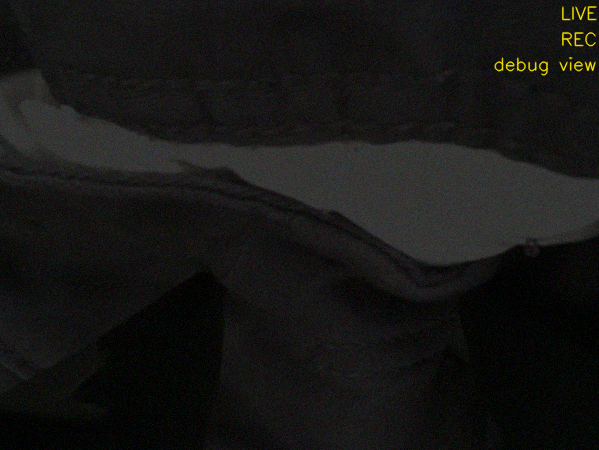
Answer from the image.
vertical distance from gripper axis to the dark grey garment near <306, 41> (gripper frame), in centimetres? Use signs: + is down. -5.0
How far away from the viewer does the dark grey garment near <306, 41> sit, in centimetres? 6.0
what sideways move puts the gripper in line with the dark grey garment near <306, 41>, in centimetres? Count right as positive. -0.9
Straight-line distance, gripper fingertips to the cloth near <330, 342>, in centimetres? 1.5
